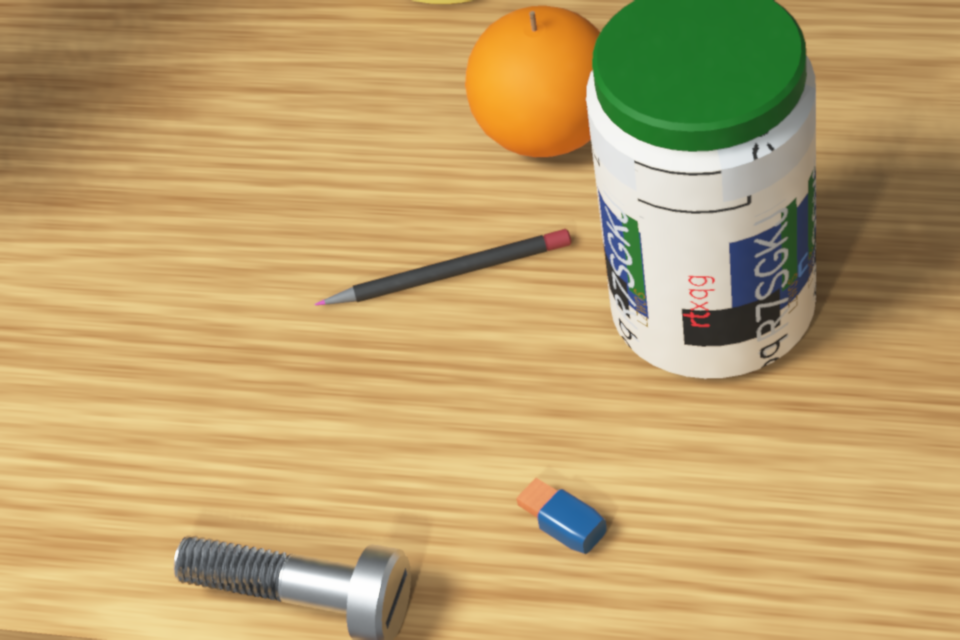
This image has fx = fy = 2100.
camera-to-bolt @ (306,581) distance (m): 0.820
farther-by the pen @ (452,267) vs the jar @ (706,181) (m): 0.149
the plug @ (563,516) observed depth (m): 0.841
